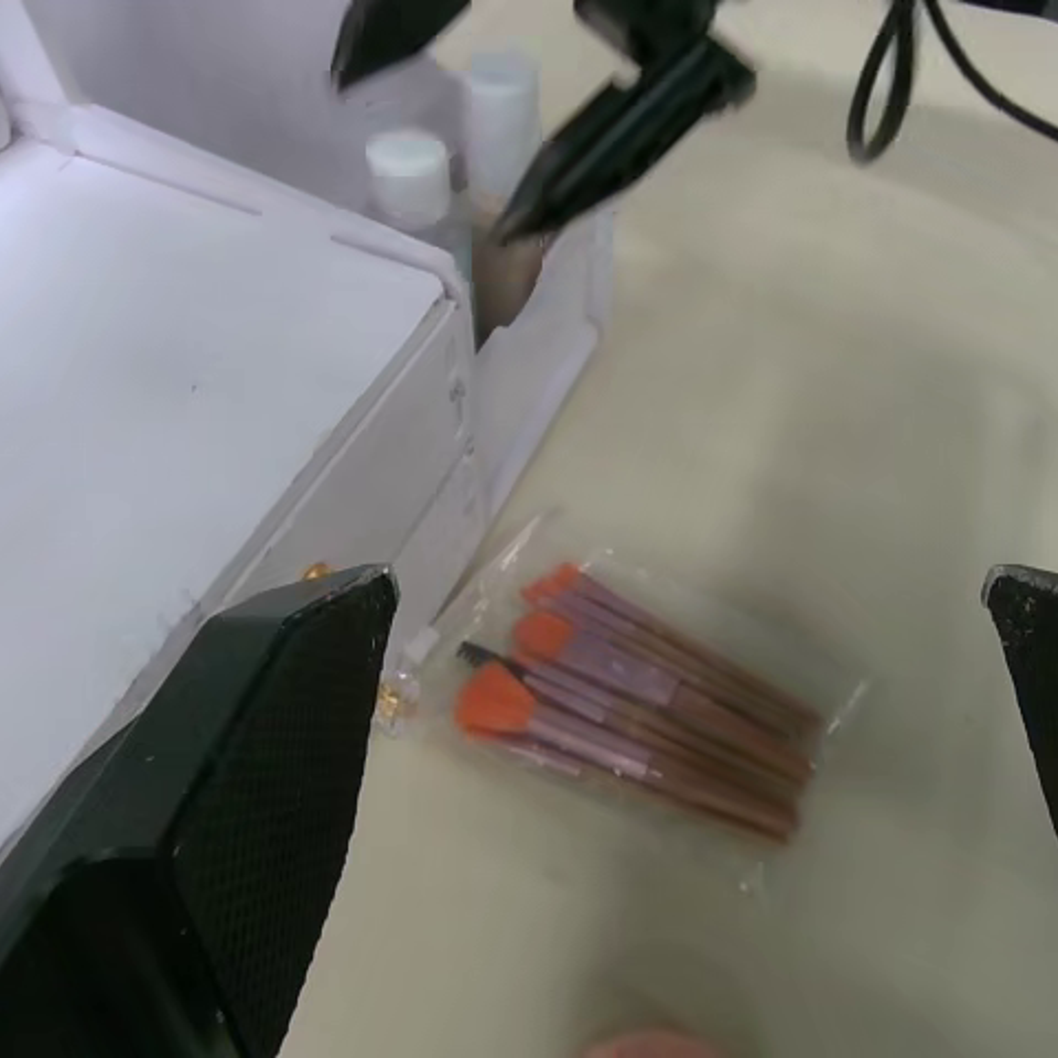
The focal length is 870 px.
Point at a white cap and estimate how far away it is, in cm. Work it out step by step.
Pixel: (408, 164)
Edges: (373, 185), (449, 174)
Apparent size = √((449 - 373)² + (185 - 174)²) = 77 px
Actual size ≈ 2.2 cm
Distance from the camera = focal length × actual size / apparent size = 870 × 2.2 / 77 = 24.9 cm
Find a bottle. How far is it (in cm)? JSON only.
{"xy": [503, 133], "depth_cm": 26.3}
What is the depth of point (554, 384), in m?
0.33
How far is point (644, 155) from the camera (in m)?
0.24
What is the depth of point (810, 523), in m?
0.32
